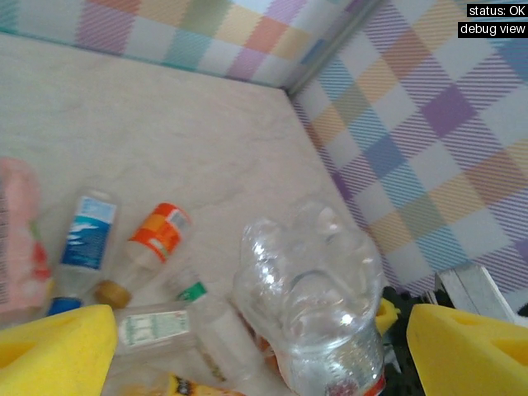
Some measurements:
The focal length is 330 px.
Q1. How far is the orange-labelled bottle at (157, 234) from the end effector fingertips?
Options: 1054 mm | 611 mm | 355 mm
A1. 355 mm

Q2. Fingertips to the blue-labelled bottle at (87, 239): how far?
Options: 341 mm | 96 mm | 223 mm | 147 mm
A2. 341 mm

